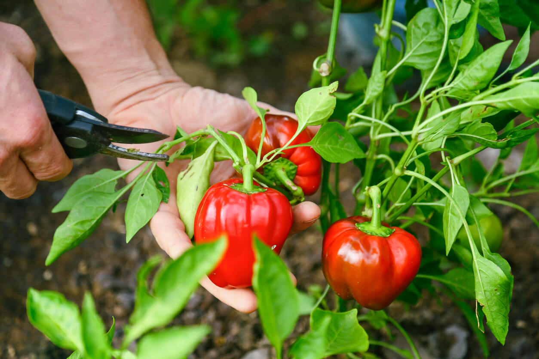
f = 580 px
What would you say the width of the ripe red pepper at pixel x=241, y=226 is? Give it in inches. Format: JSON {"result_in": 2.8}
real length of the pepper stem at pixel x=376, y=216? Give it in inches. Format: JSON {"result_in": 1.5}
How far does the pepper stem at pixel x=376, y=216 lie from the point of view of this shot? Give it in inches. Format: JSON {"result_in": 17.7}
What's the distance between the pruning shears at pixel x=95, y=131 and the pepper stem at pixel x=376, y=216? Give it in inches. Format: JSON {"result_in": 9.1}
